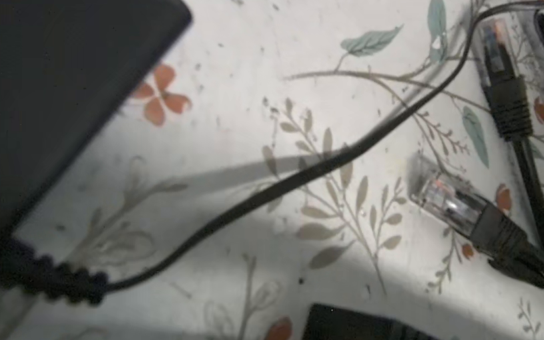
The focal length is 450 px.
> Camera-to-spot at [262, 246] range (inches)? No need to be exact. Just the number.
4
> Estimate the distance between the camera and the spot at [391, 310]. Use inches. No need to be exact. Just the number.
5
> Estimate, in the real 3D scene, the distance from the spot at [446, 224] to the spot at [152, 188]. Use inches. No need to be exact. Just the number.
4
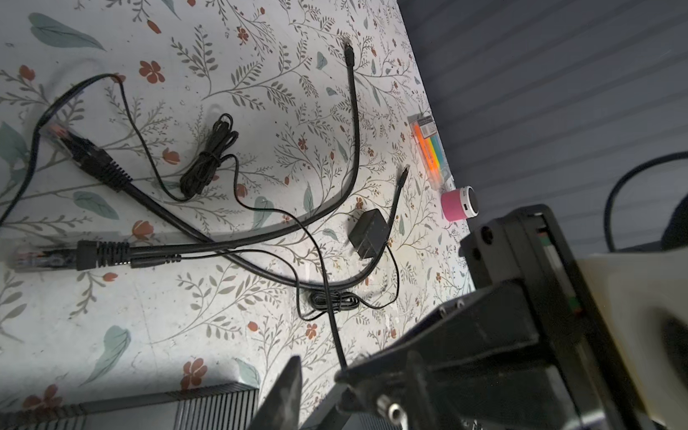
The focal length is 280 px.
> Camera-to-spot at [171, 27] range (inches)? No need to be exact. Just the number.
9
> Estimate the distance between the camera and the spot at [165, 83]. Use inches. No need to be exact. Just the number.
8
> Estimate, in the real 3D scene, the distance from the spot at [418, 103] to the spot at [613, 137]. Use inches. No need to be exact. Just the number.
15
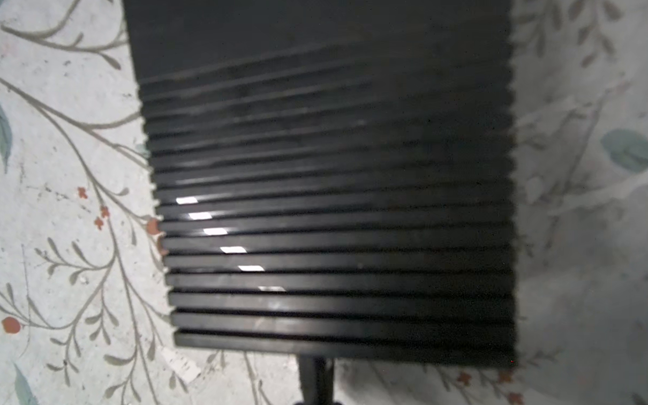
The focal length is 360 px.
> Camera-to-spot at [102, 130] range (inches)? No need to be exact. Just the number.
4
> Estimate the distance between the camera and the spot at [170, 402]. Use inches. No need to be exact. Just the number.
5
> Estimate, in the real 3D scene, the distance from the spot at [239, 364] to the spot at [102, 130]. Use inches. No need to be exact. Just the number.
3
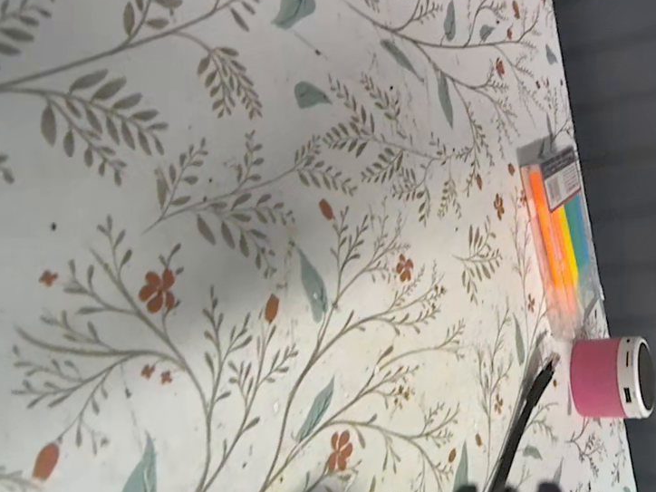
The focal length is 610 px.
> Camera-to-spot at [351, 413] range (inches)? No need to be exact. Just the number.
11
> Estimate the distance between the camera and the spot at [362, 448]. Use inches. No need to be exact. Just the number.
11
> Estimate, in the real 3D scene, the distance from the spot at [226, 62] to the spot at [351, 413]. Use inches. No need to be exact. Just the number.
6
